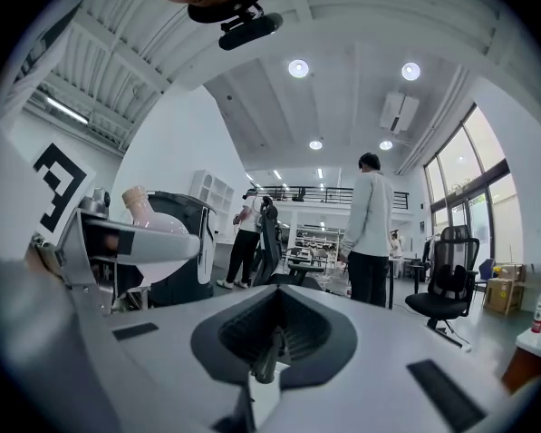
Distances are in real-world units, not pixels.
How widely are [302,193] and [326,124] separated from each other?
3202 millimetres

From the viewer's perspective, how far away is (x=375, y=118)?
3.664 metres

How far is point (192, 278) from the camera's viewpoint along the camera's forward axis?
1.104 metres

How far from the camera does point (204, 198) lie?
2458 millimetres

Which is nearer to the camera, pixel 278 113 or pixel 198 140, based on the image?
pixel 198 140

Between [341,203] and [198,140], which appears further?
[341,203]

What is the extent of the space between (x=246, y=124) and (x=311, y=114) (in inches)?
111.05

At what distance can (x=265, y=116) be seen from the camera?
513.2 cm

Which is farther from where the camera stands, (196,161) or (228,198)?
(228,198)

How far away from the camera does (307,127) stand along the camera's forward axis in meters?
5.258

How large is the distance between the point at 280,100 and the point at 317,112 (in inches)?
59.01

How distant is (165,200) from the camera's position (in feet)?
3.135

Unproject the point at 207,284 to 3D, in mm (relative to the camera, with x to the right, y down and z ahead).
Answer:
(-676, 725, 1325)

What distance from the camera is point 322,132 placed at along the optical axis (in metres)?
5.281

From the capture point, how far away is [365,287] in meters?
0.779

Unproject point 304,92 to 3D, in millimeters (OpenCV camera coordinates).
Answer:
(1158, -4398, 3787)

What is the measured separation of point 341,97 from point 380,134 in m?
2.267

